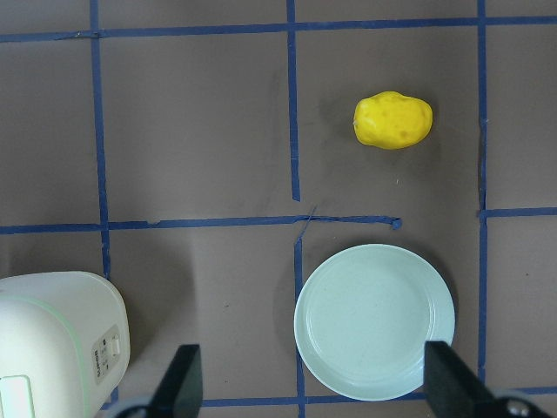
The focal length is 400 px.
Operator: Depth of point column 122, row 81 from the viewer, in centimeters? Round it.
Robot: Estimated at 50 cm.
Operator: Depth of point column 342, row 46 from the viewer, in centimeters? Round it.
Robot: It's about 50 cm away.
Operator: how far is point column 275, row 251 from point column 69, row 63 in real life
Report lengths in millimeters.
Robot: About 350 mm.
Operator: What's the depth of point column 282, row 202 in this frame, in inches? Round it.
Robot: I'd estimate 20 in.
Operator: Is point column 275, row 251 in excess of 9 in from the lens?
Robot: Yes.
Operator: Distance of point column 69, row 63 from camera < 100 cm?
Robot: Yes.
